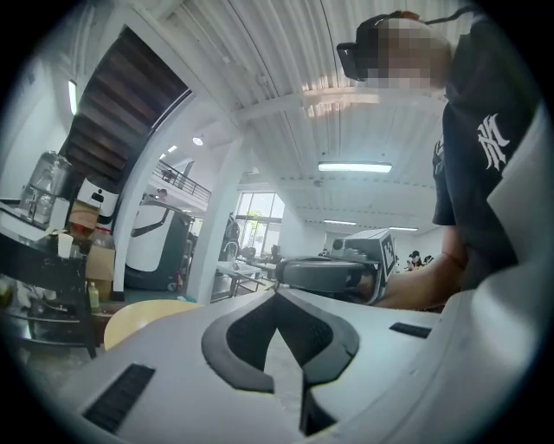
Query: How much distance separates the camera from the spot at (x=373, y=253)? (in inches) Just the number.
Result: 6.4
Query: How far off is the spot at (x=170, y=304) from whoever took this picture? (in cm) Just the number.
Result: 46.9
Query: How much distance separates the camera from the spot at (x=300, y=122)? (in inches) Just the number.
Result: 62.0
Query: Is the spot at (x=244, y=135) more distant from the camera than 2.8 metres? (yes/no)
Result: no
